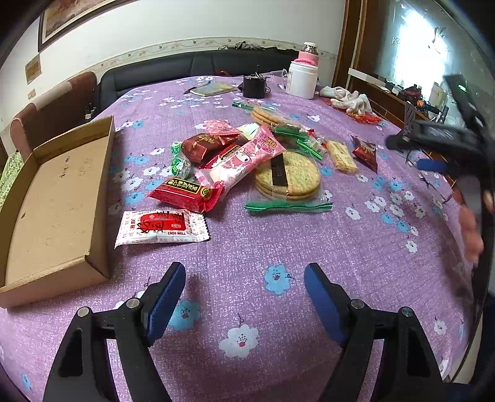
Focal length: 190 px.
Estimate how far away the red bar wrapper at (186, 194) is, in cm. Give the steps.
True span ≈ 2.5 cm
Endpoints: (185, 209), (187, 181)
Apparent span = sqrt((187 - 185)^2 + (209 - 181)^2) = 28 px
Distance = focal length * true span / apparent span = 190 * 2.5 / 28 = 17.0 cm
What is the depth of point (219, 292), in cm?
12.3
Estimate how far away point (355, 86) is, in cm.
105.3
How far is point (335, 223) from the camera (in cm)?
17.2
